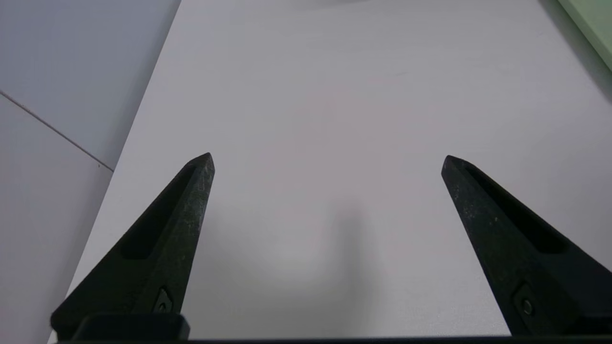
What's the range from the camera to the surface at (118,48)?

324 millimeters

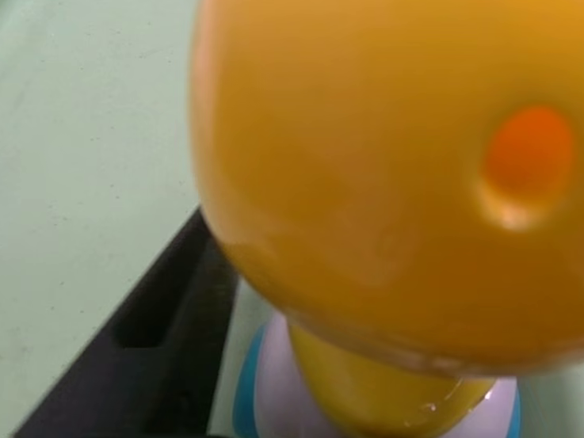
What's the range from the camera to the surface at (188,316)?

83 millimeters

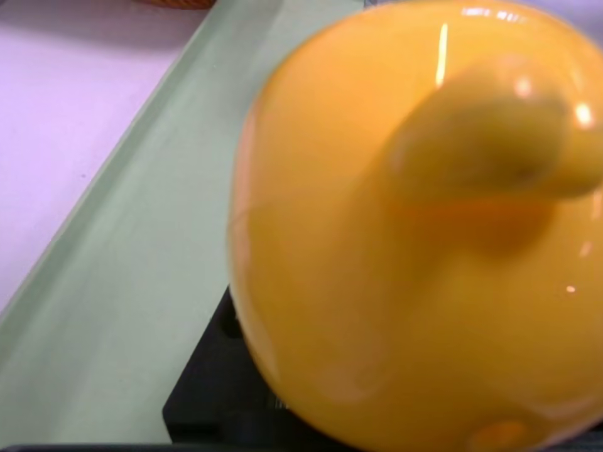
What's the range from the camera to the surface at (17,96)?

276 millimeters

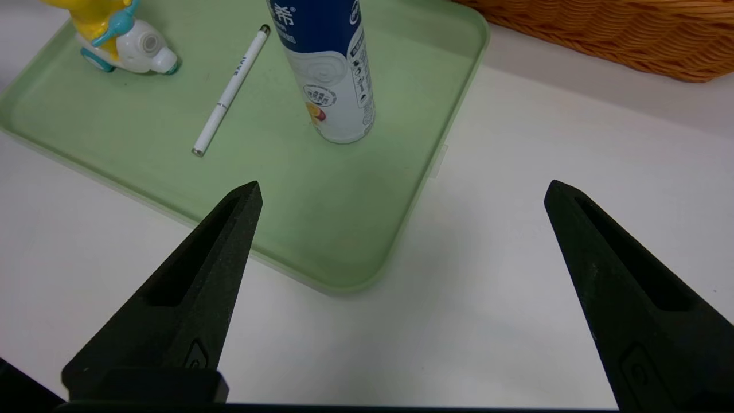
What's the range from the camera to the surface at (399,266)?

265 millimeters

